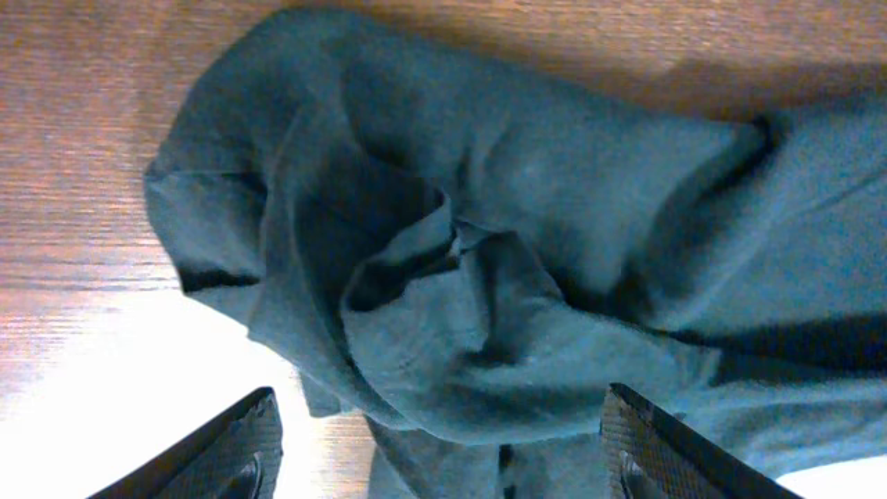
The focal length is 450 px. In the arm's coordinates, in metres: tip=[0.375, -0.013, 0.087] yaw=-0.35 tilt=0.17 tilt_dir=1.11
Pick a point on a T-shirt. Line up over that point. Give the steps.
T-shirt: pixel (496, 241)
Where the gripper would land: (439, 289)
Gap right in the picture ≈ 0.024 m
Gap up in the picture ≈ 0.011 m
Picture right, in the arm's axes = (cos(yaw), sin(yaw)) = (cos(-0.35), sin(-0.35)) = (0.939, -0.343)
Picture up, in the arm's axes = (-sin(yaw), cos(yaw)) = (0.343, 0.939)
Move = gap right × picture right + gap up × picture up = 0.024 × (0.939, -0.343) + 0.011 × (0.343, 0.939) = (0.026, 0.002) m
Target = tip + move = (0.375, -0.013) + (0.026, 0.002) = (0.401, -0.011) m
Distance to move = √(0.026² + 0.002²) = 0.026 m
Already lined up (within 0.02 m)? 0.026 ≥ 0.02, so no
